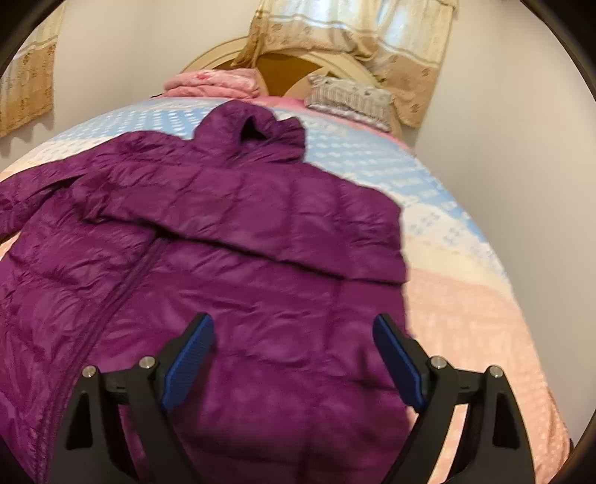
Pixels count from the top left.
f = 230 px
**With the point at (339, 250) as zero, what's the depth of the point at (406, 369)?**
-14.3cm

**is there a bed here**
yes

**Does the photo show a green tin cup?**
no

